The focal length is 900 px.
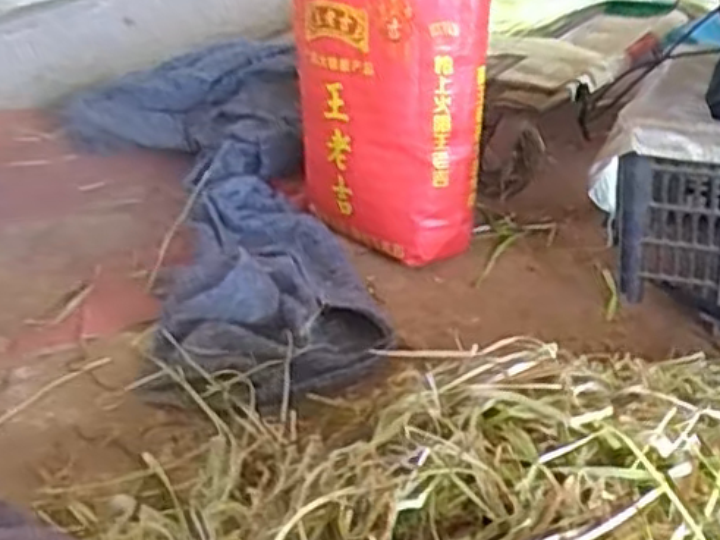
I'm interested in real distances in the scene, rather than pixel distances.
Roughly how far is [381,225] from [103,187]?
0.568 m

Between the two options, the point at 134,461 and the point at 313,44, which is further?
the point at 313,44

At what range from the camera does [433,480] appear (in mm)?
673

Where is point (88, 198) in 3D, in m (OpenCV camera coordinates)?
(-0.454, -0.118, 1.672)

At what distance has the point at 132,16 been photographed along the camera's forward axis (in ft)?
7.853

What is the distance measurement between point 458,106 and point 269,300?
0.370m

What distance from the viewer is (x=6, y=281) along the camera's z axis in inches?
57.30

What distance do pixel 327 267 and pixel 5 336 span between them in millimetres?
431

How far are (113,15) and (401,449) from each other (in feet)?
6.305

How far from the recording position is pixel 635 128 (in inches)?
41.05

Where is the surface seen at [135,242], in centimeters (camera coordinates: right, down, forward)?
(-35.0, -4.0, 154.4)

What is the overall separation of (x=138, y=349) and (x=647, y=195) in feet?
2.238

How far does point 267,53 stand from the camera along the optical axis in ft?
5.841

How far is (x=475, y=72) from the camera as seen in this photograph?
1265 millimetres

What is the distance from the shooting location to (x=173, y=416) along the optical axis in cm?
109.9

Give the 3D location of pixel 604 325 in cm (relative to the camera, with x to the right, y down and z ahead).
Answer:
(33.1, 7.4, 118.0)

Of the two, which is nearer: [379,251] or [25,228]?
[379,251]

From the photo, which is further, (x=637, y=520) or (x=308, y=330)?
(x=308, y=330)

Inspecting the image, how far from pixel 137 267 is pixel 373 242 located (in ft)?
1.132

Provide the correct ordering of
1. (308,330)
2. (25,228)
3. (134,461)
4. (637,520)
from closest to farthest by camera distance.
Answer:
1. (637,520)
2. (134,461)
3. (308,330)
4. (25,228)

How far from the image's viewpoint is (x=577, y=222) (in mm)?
1435

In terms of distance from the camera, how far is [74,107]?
1.869 metres

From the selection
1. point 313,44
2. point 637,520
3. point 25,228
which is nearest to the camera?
point 637,520
